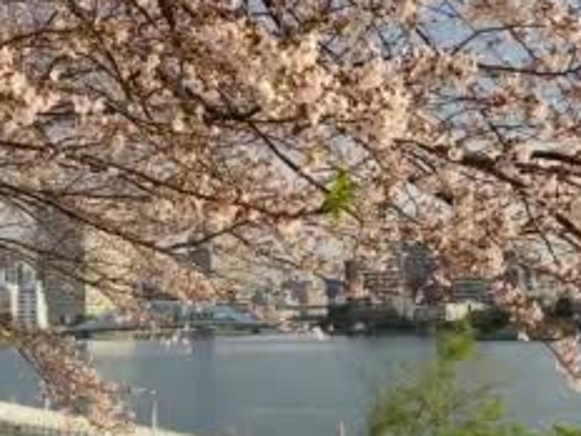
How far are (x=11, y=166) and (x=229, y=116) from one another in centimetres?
473

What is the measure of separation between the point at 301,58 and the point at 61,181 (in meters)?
5.96

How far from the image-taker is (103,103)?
632 centimetres

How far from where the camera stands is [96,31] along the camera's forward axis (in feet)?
17.8

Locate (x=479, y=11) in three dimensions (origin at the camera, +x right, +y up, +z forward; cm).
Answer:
(97, 107, 659)

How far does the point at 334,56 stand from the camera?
575 cm

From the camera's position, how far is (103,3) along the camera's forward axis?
6511 mm

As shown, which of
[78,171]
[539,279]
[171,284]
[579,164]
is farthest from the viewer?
[171,284]

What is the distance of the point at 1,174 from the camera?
396 inches

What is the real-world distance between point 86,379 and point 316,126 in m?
6.93

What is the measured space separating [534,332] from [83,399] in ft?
17.1

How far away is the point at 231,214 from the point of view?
584cm

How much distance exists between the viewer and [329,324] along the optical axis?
16527mm

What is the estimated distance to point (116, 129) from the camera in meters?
6.50

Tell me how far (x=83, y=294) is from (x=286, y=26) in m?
7.84

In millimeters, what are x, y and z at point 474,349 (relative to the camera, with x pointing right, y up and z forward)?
(4767, -3422, 33604)

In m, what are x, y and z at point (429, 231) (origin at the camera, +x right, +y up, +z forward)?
(0.76, -0.07, 7.08)

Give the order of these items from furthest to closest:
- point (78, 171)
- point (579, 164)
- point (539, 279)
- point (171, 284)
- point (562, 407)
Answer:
point (562, 407)
point (171, 284)
point (78, 171)
point (539, 279)
point (579, 164)

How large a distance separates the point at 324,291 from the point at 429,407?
69.5 ft

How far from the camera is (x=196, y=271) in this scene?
11305mm

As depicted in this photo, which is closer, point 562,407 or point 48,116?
point 48,116

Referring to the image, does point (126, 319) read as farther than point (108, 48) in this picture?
Yes
